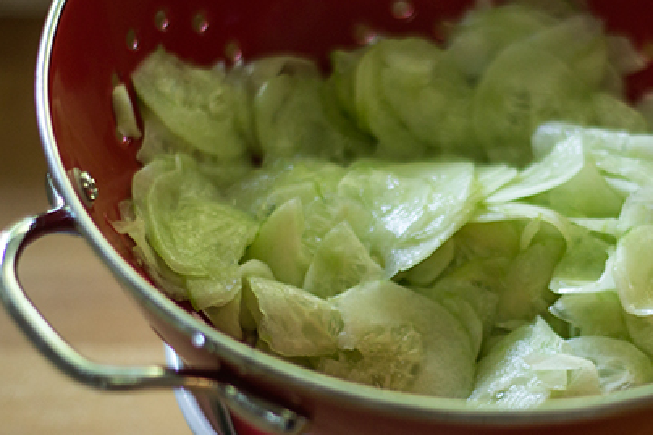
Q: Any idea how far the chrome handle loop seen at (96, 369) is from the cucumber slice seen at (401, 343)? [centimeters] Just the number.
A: 11
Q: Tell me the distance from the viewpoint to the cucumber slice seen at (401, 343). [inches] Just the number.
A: 15
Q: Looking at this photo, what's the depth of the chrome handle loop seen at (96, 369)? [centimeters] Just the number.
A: 30
